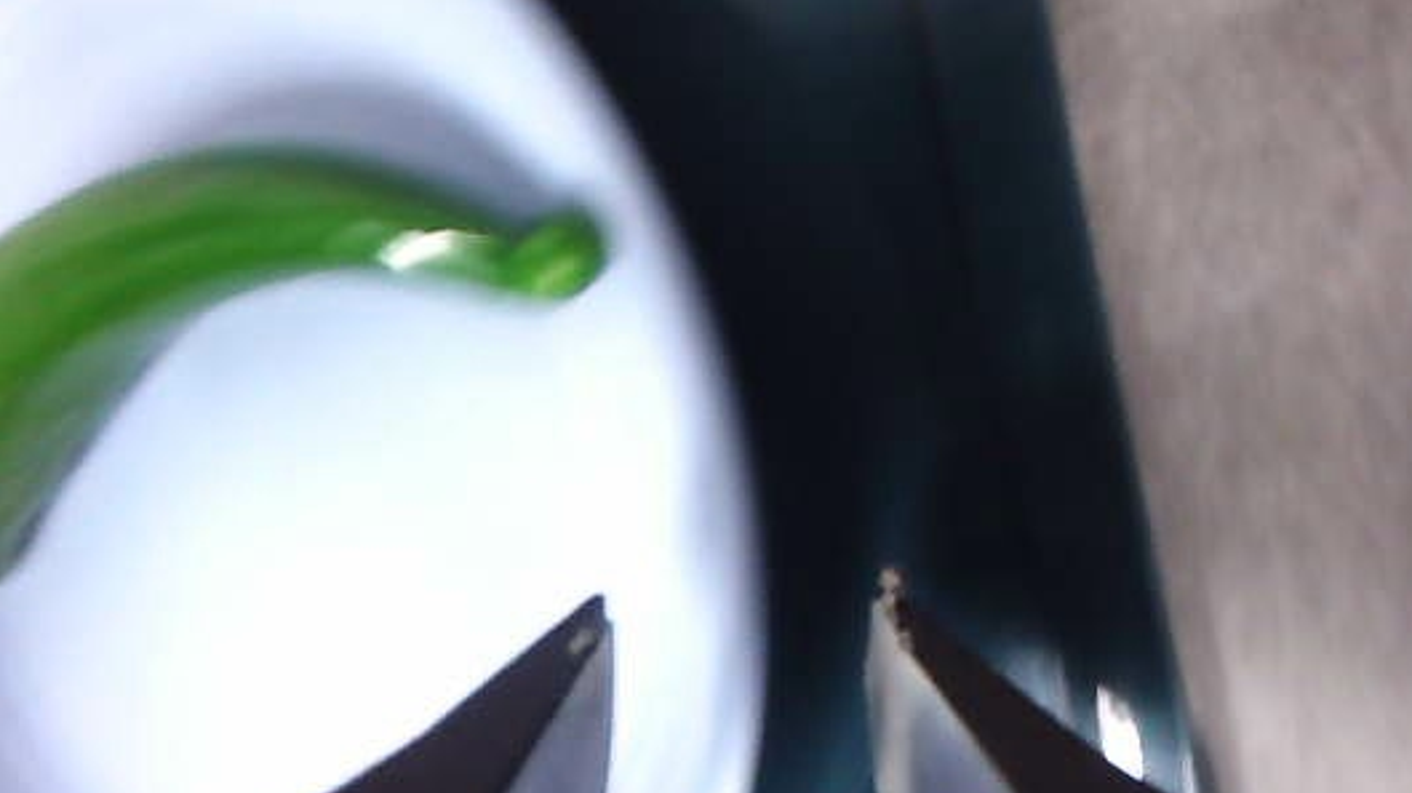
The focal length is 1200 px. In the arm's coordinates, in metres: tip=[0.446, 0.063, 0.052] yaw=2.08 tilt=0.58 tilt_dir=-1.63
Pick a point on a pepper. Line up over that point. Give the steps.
Pepper: pixel (25, 351)
Where the gripper would land: (868, 617)
Gap right in the picture ≈ -0.110 m
Gap up in the picture ≈ 0.031 m
Picture right, in the arm's axes = (cos(yaw), sin(yaw)) = (cos(2.08), sin(2.08)) = (-0.487, 0.873)
Picture up, in the arm's axes = (-sin(yaw), cos(yaw)) = (-0.873, -0.487)
Move = gap right × picture right + gap up × picture up = -0.110 × (-0.487, 0.873) + 0.031 × (-0.873, -0.487) = (0.027, -0.111) m
Target = tip + move = (0.446, 0.063) + (0.027, -0.111) = (0.473, -0.048) m
Length of the move = √(0.027² + (-0.111)²) = 0.114 m
Lined up already (within 0.02 m)? 0.114 ≥ 0.02, so no
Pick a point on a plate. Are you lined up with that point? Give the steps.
Plate: pixel (364, 484)
Where the gripper would land: (868, 617)
Gap right in the picture ≈ -0.079 m
Gap up in the picture ≈ 0.011 m
Picture right, in the arm's axes = (cos(yaw), sin(yaw)) = (cos(2.08), sin(2.08)) = (-0.487, 0.873)
Picture up, in the arm's axes = (-sin(yaw), cos(yaw)) = (-0.873, -0.487)
Move = gap right × picture right + gap up × picture up = -0.079 × (-0.487, 0.873) + 0.011 × (-0.873, -0.487) = (0.029, -0.074) m
Target = tip + move = (0.446, 0.063) + (0.029, -0.074) = (0.475, -0.011) m
Length of the move = √(0.029² + (-0.074)²) = 0.079 m
Lined up (within 0.02 m)? 0.079 ≥ 0.02, so no
